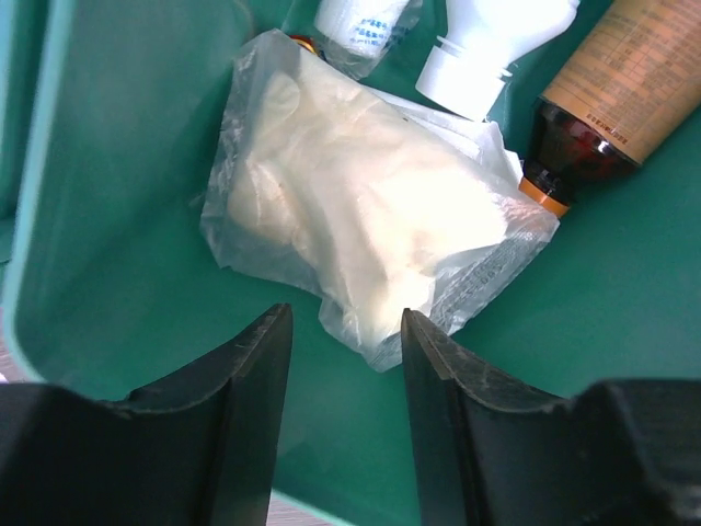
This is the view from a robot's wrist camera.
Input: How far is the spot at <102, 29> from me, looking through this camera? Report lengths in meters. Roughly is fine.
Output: 0.08 meters.
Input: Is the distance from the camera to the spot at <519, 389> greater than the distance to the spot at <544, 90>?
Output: No.
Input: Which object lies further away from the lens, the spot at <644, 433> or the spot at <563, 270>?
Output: The spot at <563, 270>.
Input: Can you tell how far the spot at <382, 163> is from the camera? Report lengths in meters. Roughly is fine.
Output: 0.15 meters.
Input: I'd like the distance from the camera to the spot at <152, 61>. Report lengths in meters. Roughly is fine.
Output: 0.10 meters.
